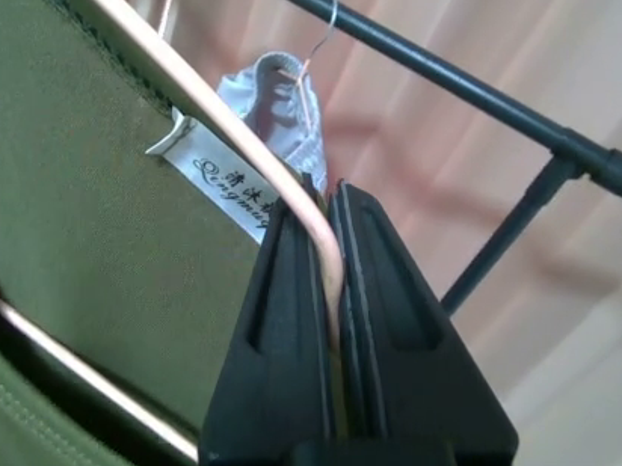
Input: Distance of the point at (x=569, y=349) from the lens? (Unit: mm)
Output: 763 mm or so.
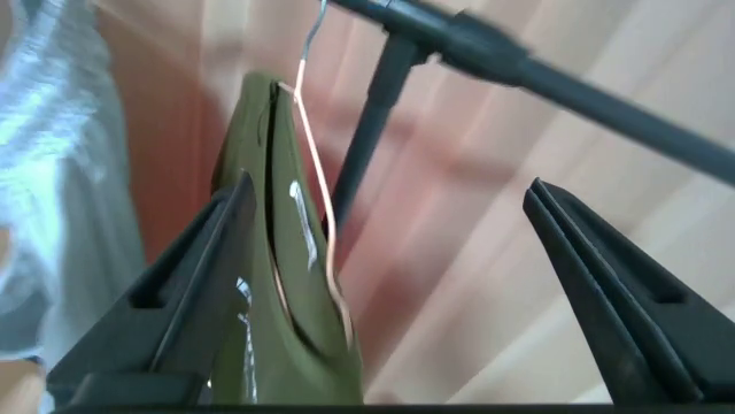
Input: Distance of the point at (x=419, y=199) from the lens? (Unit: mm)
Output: 556 mm or so.
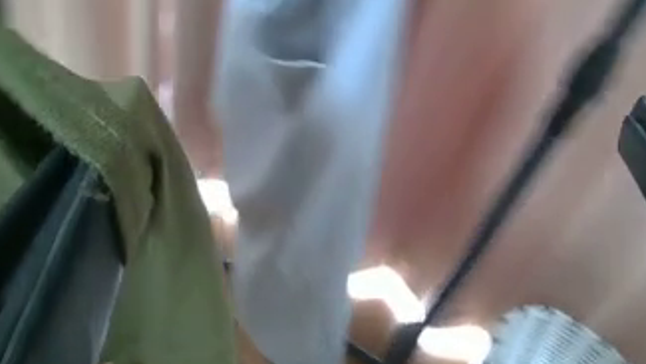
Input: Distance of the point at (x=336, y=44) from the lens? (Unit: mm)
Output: 418 mm or so.
